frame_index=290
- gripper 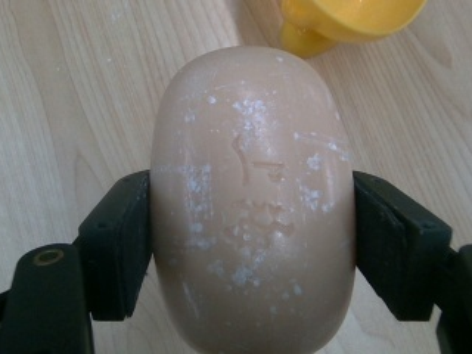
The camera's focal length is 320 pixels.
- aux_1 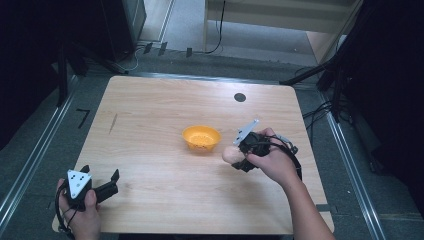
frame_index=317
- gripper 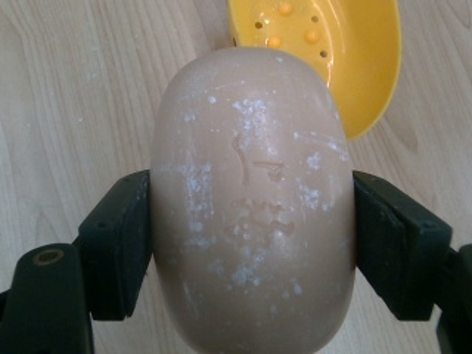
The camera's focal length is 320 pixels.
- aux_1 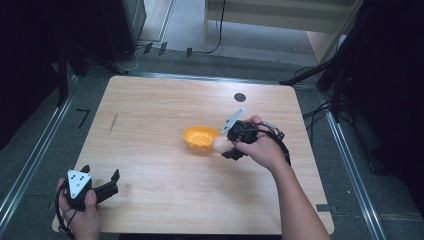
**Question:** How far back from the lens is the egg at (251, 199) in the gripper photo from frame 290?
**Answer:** ~7.0 cm

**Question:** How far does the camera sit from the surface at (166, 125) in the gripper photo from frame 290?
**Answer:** ~7.7 cm

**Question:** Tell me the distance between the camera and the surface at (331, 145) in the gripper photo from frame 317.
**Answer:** ~7.5 cm

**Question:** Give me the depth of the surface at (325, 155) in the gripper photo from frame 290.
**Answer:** ~7.4 cm

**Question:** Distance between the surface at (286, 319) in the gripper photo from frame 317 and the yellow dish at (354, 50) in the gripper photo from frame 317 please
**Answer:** ~13.0 cm

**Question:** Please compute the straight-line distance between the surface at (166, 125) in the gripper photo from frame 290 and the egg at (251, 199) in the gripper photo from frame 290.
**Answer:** ~2.8 cm

